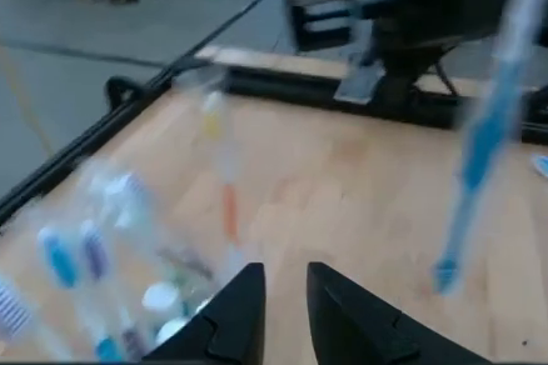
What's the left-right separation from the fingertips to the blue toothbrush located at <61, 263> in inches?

3.7 to the left

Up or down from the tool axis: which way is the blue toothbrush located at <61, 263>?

down

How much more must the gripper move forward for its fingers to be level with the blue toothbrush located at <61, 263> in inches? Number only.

2.7

